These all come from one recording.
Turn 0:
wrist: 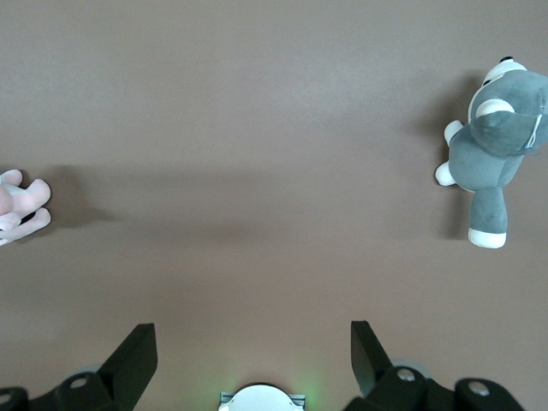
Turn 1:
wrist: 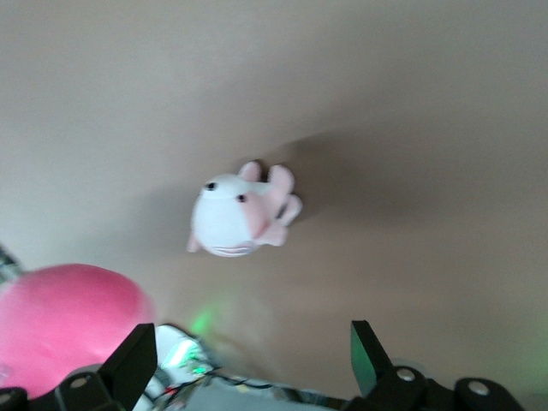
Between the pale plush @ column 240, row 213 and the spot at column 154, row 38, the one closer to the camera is the pale plush @ column 240, row 213.
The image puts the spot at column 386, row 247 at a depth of 53.0 cm.
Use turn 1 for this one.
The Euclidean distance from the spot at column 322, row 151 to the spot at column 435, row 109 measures 15.6 cm.
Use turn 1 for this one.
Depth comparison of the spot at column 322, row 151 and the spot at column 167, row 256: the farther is the spot at column 167, row 256.
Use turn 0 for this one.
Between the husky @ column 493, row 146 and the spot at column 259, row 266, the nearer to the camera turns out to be the husky @ column 493, row 146.
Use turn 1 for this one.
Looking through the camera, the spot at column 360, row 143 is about 44.9 cm away.
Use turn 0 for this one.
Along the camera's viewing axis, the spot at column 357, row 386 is 69.3 cm out.
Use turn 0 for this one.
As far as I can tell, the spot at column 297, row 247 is 62.4 cm from the camera.
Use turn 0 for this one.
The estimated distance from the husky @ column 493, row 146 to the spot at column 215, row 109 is 43.0 cm.
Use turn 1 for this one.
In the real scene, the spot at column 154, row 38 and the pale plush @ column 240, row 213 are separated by 29.6 cm, point to point.
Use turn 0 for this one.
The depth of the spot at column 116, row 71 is 55.8 cm.
